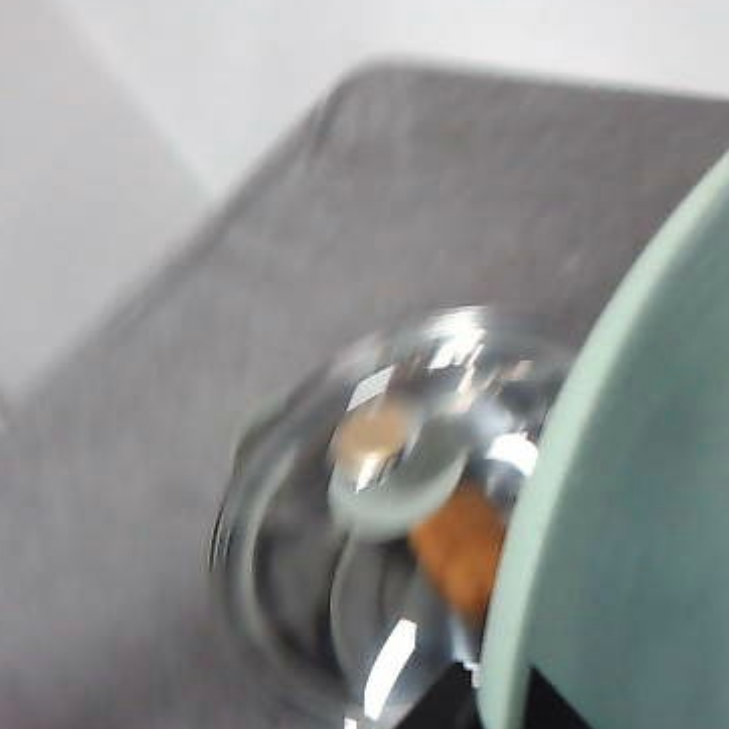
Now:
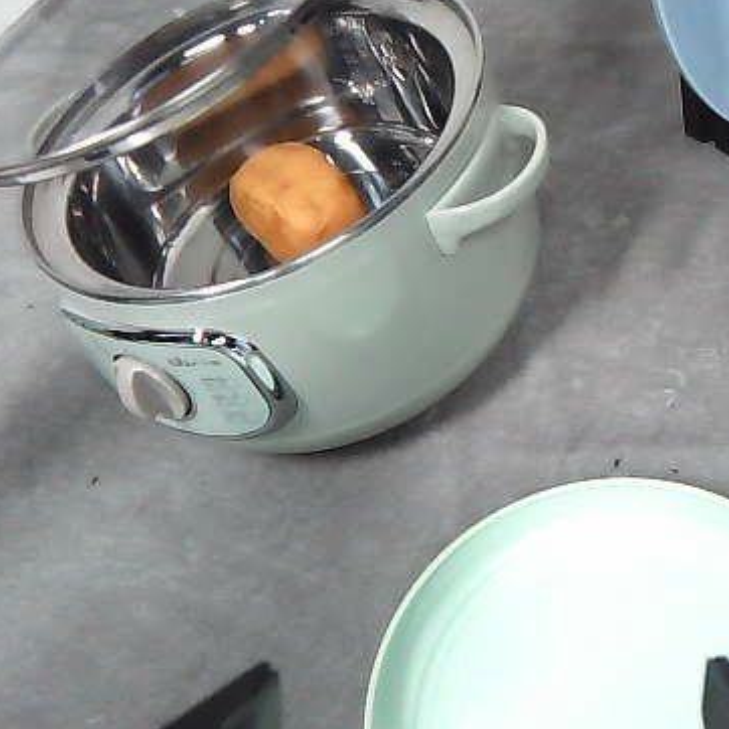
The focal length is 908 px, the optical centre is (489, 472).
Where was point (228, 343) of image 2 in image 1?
out of view
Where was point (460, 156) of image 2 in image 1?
hidden
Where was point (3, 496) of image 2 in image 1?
out of view
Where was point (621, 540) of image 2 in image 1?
out of view
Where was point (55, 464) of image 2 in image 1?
out of view
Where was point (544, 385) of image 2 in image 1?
out of view
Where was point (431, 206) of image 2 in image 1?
hidden
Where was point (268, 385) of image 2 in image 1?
out of view
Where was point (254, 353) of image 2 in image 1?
out of view
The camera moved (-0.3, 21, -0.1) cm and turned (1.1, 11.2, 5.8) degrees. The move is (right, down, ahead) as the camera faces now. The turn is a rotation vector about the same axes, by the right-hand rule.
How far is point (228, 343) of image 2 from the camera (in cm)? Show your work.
Same point in image 1: out of view, so can't triangulate
Depth by eye ≈ 39.3 cm
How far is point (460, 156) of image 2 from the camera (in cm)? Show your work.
Same point in image 1: hidden, so can't triangulate
Depth by eye ≈ 39.6 cm
